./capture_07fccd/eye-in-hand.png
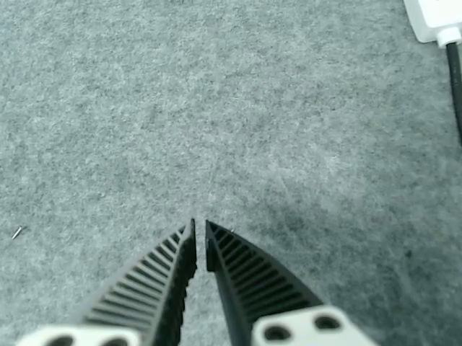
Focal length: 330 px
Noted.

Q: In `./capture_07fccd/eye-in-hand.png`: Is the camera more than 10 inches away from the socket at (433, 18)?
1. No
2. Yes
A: 1. No
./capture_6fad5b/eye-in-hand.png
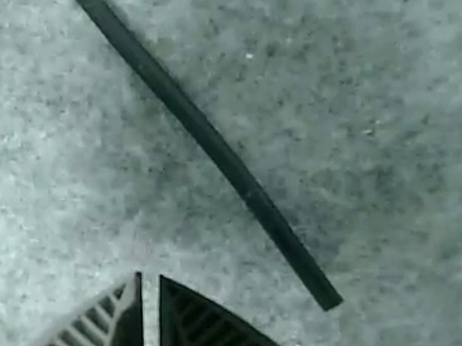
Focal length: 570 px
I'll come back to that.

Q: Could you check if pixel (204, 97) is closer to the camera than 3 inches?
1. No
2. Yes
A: 1. No
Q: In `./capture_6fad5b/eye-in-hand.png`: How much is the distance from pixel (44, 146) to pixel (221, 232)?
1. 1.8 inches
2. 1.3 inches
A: 1. 1.8 inches
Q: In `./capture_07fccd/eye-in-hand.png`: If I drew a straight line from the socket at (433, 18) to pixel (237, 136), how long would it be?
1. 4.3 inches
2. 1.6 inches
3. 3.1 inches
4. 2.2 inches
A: 1. 4.3 inches
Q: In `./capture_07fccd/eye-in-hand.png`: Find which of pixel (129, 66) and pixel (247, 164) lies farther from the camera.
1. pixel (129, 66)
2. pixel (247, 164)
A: 1. pixel (129, 66)
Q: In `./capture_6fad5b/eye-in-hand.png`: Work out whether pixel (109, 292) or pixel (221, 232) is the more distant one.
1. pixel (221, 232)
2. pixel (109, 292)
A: 1. pixel (221, 232)
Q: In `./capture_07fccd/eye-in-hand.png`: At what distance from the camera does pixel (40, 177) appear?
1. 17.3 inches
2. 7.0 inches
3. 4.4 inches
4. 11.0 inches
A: 2. 7.0 inches
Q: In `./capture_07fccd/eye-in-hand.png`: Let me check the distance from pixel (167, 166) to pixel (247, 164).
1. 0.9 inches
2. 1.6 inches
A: 2. 1.6 inches
